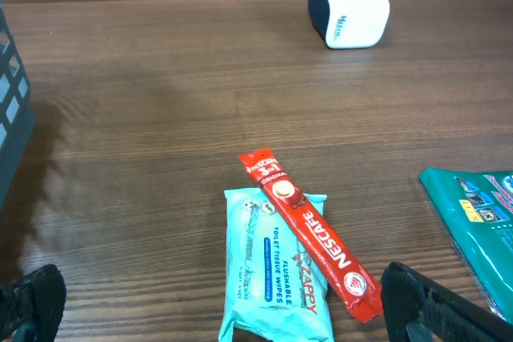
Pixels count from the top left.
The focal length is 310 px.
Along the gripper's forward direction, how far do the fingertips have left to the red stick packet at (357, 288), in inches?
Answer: 2.9 inches
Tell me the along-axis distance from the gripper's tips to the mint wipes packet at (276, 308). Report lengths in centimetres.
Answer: 6.1 centimetres
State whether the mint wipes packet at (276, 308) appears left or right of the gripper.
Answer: Right
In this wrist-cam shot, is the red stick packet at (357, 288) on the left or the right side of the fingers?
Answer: Right
